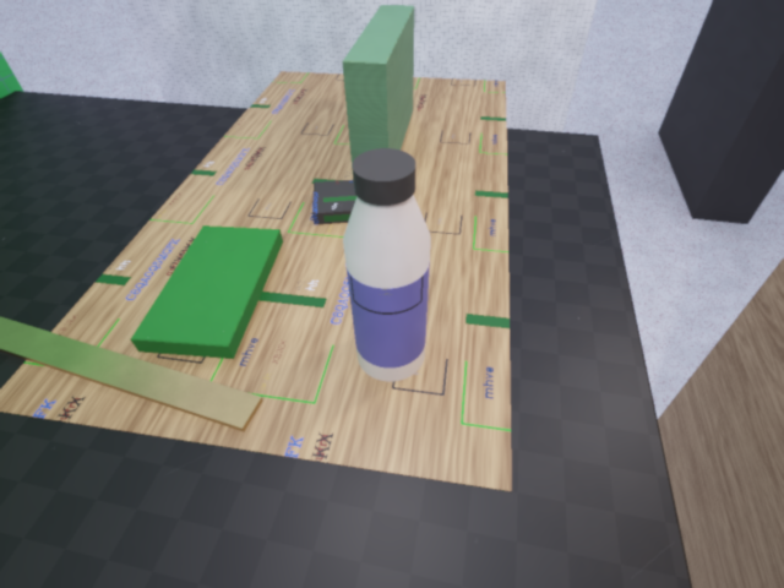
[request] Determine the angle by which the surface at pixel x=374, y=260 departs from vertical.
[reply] 19 degrees
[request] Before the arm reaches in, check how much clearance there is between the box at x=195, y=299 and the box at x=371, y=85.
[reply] 110 millimetres
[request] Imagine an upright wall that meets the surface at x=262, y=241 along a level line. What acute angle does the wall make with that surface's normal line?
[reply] 0 degrees
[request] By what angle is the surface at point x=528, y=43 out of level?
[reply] 90 degrees
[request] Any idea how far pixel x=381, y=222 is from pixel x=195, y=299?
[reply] 186 millimetres
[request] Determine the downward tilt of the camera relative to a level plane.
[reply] 46 degrees
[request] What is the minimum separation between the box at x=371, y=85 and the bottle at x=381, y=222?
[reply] 187 millimetres
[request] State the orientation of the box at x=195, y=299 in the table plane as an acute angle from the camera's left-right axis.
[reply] 84 degrees
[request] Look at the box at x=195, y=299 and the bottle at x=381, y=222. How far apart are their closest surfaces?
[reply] 84 millimetres
